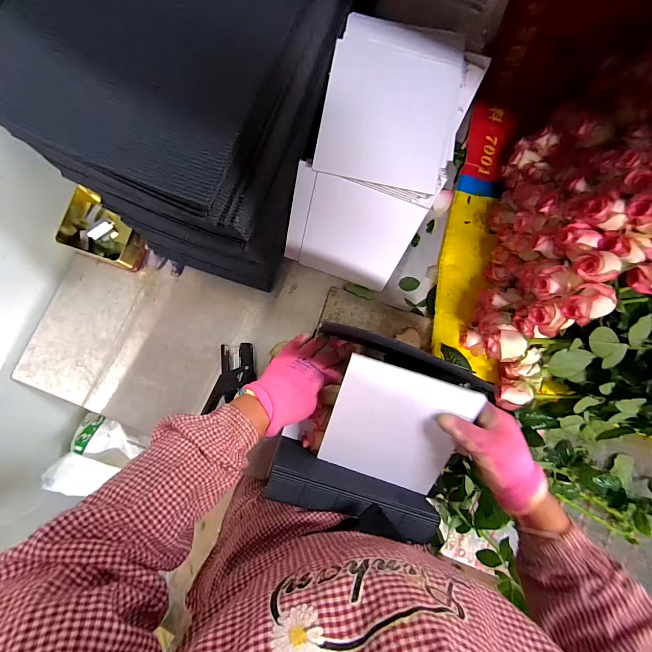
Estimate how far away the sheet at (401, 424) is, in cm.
40.5
